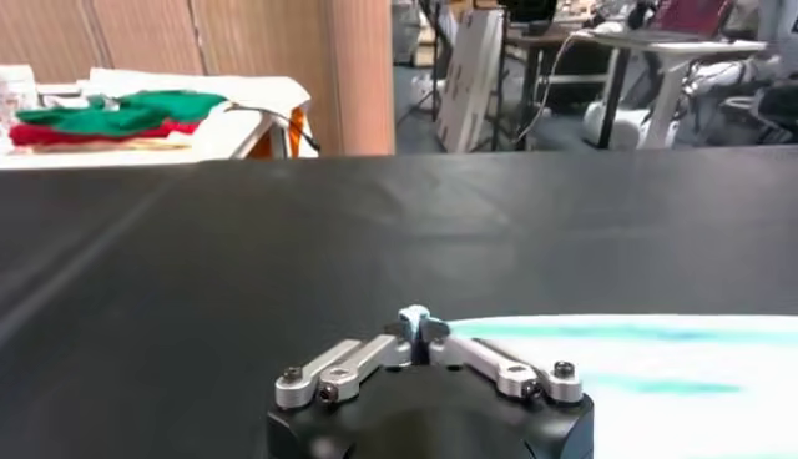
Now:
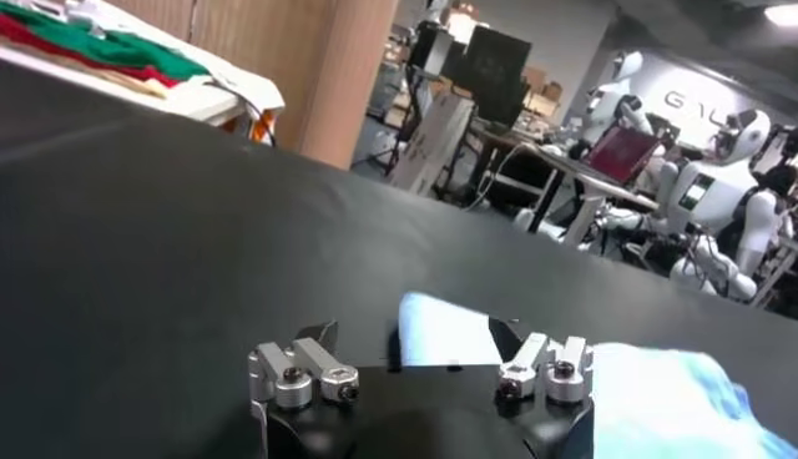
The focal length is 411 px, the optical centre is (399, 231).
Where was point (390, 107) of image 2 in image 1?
[417, 48]
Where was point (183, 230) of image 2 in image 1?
[239, 304]
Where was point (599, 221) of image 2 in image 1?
[687, 89]
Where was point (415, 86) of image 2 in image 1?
[435, 16]
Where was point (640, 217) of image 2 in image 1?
[741, 66]
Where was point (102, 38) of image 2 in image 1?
[117, 108]
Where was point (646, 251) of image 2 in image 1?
[759, 102]
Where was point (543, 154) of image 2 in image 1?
[598, 37]
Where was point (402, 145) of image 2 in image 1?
[440, 83]
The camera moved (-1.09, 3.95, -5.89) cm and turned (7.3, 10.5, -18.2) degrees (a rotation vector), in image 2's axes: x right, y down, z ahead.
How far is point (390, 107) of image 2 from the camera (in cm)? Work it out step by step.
Same point in image 1: (417, 48)
Lens distortion: small
With the camera's turn undone = (417, 48) rotated by (-7.3, -10.5, 18.2) degrees = (389, 110)
Shift in y = 110 - 107 = 3 px, too small to triangulate
Depth by eye ≈ 550.0 cm
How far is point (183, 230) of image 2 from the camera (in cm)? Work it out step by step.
Same point in image 1: (239, 304)
Lens distortion: small
With the camera's turn undone = (239, 304) rotated by (-7.3, -10.5, 18.2) degrees = (114, 295)
Shift in x = 114 - 183 = -69 px
Pixels from centre = 114 - 399 = -285 px
Depth = (focal length * move right - pixels from centre * move ahead) / shift = (411 * (-1.09) - (-285) * (-5.89)) / (-69) = (-447.99 - 1678.65) / (-69) = -2126.64 / (-69) = 30.8 cm
